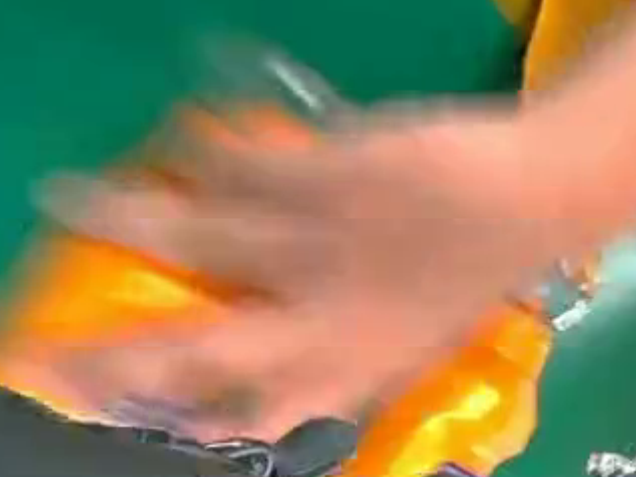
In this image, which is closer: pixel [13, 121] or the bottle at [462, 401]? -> Pixel [13, 121]
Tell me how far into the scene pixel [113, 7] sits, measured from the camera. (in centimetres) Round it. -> ~31 centimetres
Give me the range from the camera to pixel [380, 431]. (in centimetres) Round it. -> ~43 centimetres
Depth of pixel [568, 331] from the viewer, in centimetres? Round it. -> ~58 centimetres
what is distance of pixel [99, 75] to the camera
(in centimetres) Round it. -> ~31 centimetres
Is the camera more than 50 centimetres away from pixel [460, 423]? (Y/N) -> N
